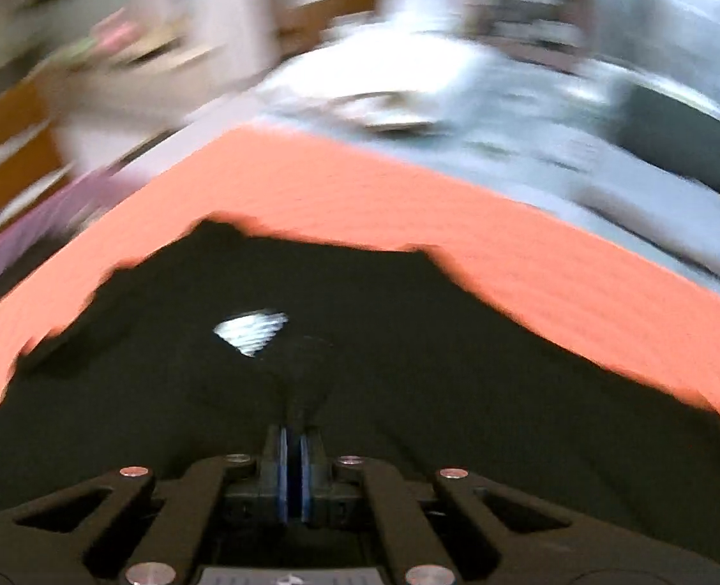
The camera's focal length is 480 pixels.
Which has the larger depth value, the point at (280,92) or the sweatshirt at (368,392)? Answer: the point at (280,92)
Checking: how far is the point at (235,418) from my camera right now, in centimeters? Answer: approx. 32.6 cm
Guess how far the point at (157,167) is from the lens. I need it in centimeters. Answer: approx. 219.2 cm
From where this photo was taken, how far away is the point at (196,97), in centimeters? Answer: approx. 274.4 cm
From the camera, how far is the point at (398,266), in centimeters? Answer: approx. 41.2 cm
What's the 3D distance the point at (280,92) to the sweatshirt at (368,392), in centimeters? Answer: approx. 53.4 cm
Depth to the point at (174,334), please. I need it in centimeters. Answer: approx. 38.3 cm
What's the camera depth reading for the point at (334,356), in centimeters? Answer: approx. 35.2 cm
